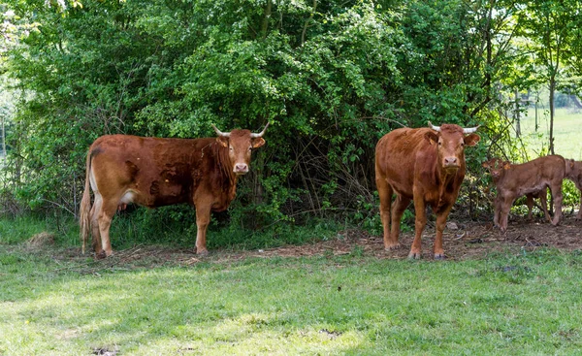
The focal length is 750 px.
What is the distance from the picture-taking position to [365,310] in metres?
7.02

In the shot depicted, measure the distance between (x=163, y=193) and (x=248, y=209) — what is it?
141 centimetres

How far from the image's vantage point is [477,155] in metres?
12.4

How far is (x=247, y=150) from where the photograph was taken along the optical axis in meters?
11.1

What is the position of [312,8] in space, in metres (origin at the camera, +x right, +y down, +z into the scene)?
(0.33, -2.54, 11.30)

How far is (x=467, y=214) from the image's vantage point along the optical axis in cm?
1343

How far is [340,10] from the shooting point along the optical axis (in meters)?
12.2

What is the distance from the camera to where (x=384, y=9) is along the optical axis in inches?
500

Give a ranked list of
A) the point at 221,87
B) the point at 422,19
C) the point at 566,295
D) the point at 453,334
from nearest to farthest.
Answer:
1. the point at 453,334
2. the point at 566,295
3. the point at 221,87
4. the point at 422,19

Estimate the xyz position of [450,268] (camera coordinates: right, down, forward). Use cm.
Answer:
(190, 107, 898)

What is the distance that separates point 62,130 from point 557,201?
27.9 feet

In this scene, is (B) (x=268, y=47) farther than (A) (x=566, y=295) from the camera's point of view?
Yes

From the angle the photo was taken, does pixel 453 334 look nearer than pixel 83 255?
Yes

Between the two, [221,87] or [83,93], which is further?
[83,93]

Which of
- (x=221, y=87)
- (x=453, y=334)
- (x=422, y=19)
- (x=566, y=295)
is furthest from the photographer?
(x=422, y=19)

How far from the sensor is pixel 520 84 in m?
13.3

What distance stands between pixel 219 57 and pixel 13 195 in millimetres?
6345

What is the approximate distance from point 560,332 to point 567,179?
889cm

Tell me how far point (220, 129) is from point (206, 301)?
4.35 meters

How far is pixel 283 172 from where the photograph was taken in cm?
1196

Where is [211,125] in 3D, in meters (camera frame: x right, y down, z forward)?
(-1.18, -0.78, 11.23)

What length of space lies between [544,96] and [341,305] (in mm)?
33747

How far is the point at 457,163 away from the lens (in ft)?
30.3
